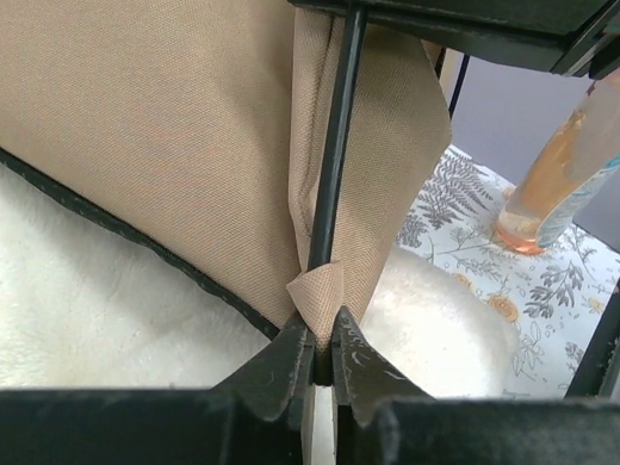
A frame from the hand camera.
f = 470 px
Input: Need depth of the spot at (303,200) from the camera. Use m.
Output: 0.137
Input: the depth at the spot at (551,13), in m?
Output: 0.107
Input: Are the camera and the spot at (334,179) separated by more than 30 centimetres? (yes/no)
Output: no
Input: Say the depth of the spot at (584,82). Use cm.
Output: 50.1
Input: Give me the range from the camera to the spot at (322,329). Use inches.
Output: 4.7
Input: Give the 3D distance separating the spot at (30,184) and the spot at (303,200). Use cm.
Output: 13.7
